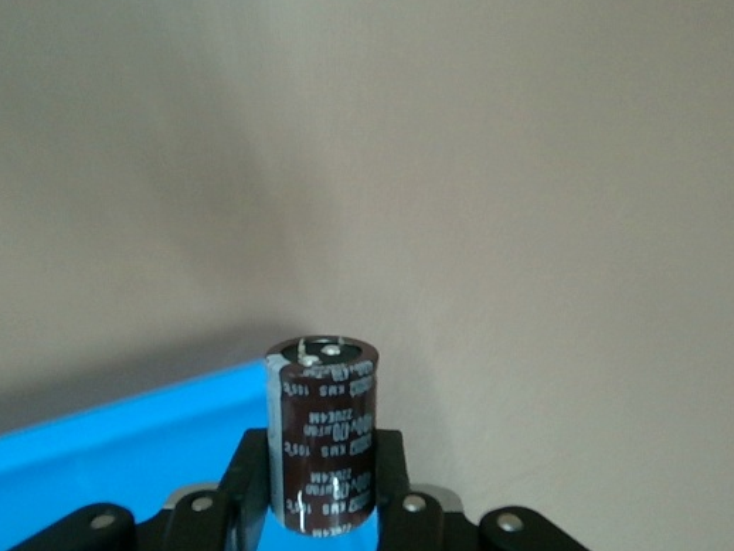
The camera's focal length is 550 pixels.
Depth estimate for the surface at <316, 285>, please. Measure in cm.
approx. 26.3 cm
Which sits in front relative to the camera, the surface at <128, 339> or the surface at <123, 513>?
the surface at <123, 513>
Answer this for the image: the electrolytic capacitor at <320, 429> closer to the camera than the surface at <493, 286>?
yes
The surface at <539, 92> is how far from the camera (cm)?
approx. 26.1 cm
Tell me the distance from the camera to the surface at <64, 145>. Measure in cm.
approx. 24.0 cm
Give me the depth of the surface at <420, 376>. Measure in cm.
approx. 27.6 cm
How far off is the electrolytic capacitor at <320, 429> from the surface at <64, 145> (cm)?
approx. 18.6 cm
